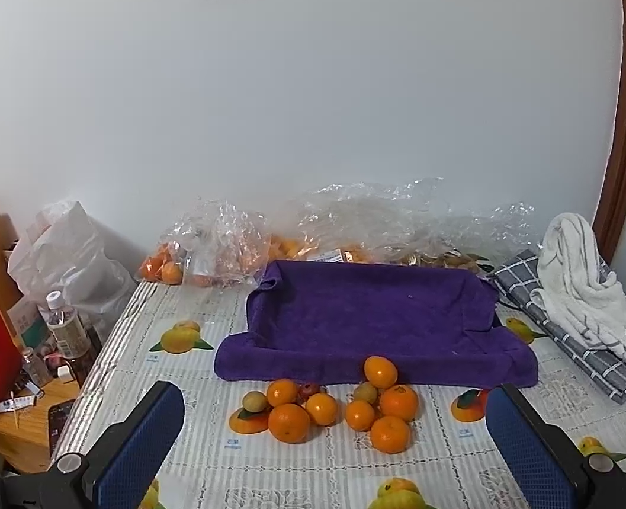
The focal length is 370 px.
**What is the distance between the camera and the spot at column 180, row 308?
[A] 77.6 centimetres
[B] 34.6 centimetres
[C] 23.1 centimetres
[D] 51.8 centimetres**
[D]

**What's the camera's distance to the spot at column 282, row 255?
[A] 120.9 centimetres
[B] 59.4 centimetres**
[B]

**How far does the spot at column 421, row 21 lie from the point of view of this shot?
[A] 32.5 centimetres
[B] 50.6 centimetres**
[B]

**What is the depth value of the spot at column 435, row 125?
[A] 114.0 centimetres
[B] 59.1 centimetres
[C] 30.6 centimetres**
[B]

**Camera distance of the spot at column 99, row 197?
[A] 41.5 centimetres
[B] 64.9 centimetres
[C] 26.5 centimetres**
[B]

